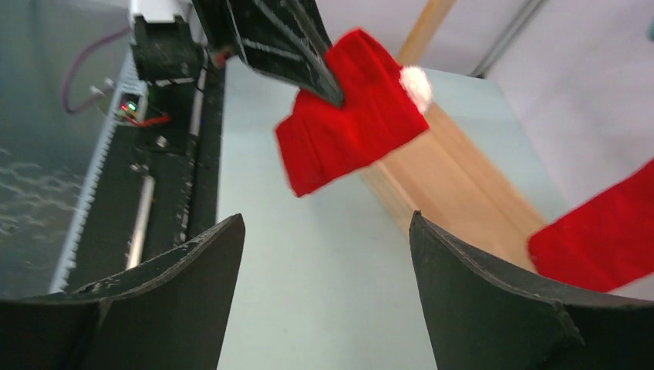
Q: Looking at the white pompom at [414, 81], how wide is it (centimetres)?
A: 1.5 cm or so.
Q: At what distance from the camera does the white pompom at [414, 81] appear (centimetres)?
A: Roughly 18.2 cm from the viewpoint.
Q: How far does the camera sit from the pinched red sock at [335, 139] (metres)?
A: Estimated at 0.223 m.
